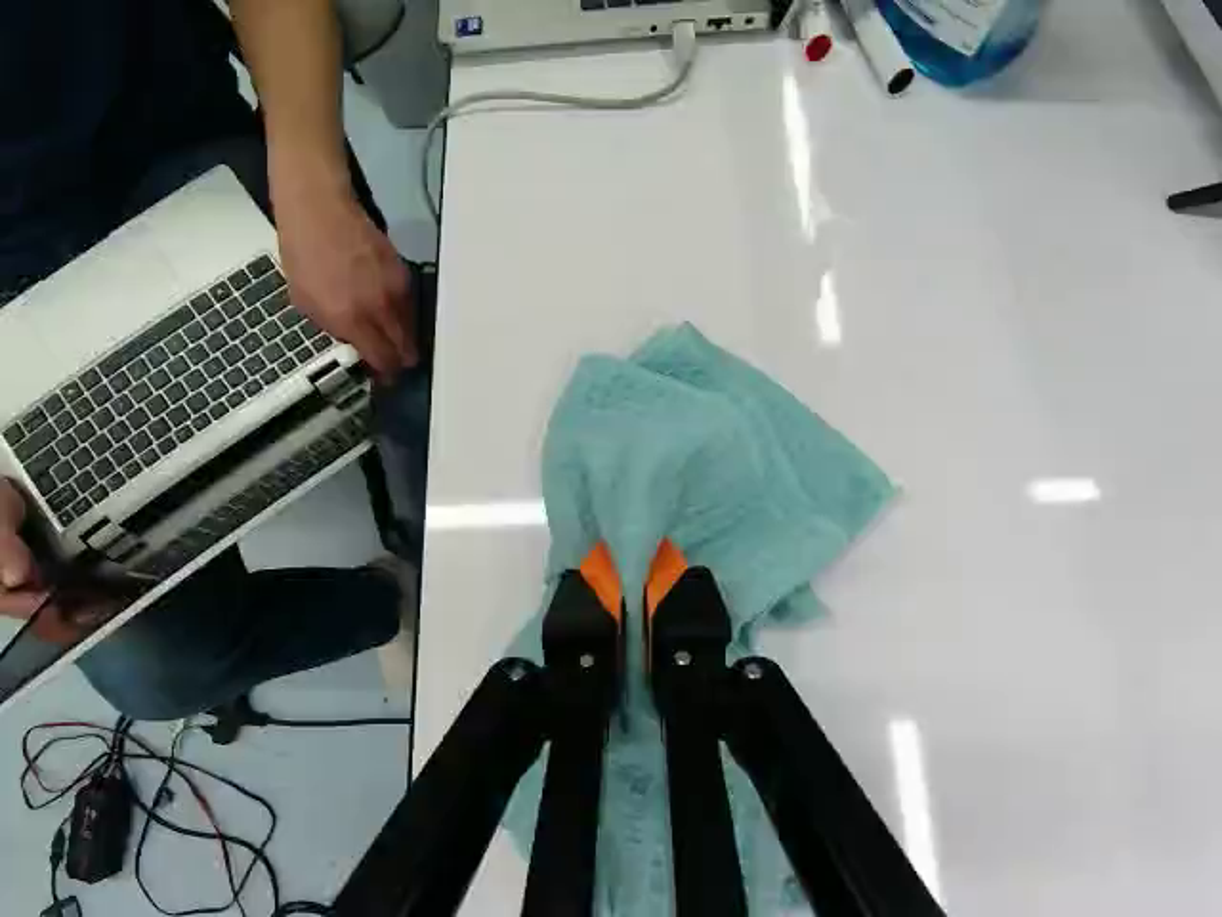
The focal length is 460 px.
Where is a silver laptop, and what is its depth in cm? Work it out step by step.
Pixel: (472, 27)
Endpoints: (440, 26), (768, 26)
Span in the image = 768 - 440 = 328 px
Actual span ≈ 21.9 cm
Distance = focal length * actual span / span in the image = 460 * 21.9 / 328 = 30.7 cm
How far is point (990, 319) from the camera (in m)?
0.25
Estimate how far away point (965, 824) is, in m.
0.19
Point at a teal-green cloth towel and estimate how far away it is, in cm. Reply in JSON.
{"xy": [676, 444], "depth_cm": 16.8}
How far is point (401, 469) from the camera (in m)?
1.01
